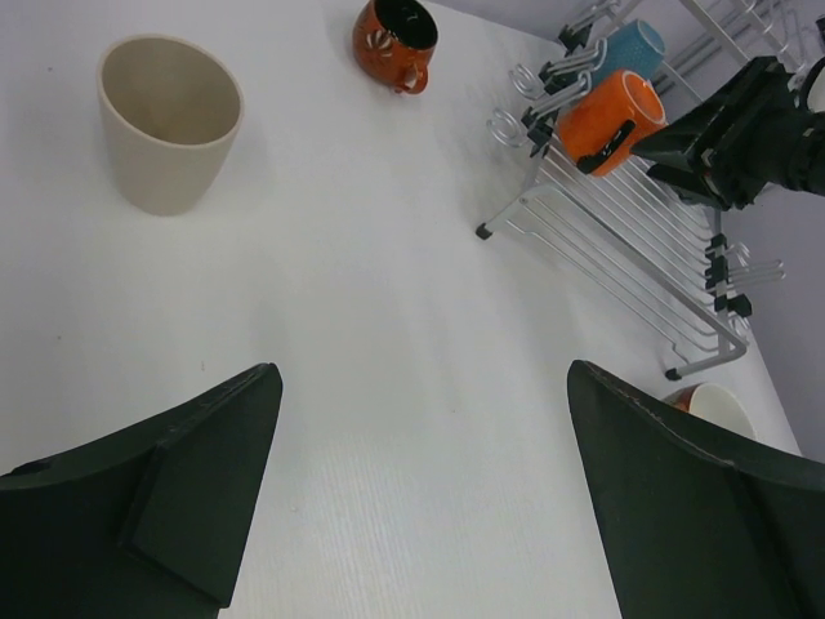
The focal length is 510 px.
**Identify the round grey glazed mug and give its position relative to the camera as x, y, z in cm, using the axes x right, y down, z forward.**
(-16.8, -14.2, 33.7)

